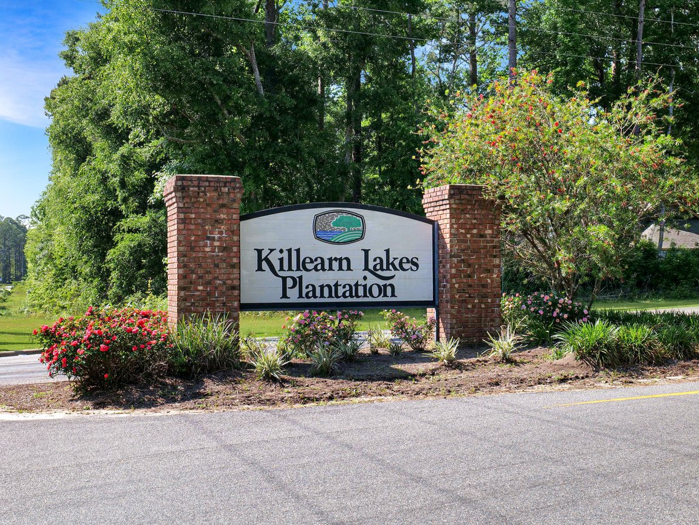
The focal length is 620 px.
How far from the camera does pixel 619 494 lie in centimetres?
433

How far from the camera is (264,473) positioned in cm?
481

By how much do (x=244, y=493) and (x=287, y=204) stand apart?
76.4ft

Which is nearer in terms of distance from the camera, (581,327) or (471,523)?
(471,523)

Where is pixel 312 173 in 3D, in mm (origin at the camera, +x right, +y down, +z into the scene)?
(-1615, -3878, 27159)

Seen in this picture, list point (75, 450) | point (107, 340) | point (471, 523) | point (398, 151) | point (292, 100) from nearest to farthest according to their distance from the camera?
point (471, 523) < point (75, 450) < point (107, 340) < point (292, 100) < point (398, 151)

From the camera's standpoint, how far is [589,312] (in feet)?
39.7

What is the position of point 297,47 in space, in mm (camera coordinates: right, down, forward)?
(-2656, -10942, 31535)

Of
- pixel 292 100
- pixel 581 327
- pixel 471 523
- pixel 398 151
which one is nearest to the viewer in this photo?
pixel 471 523

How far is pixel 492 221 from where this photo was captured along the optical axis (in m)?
11.4

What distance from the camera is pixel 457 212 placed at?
36.6 ft

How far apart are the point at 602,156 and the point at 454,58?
2821cm

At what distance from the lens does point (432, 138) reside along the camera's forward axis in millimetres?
15684

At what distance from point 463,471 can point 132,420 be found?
3646 millimetres

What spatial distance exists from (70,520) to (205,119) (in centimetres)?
2181

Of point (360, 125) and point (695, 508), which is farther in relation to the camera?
point (360, 125)

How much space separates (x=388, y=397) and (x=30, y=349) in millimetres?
11889

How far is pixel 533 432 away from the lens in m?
5.92

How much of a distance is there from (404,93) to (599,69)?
1118 centimetres

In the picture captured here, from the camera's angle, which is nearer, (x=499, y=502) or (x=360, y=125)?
(x=499, y=502)

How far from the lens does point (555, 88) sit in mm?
32202

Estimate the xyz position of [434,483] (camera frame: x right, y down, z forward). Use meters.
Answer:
(0.63, 1.63, 4.57)

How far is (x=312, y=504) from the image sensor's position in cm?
418
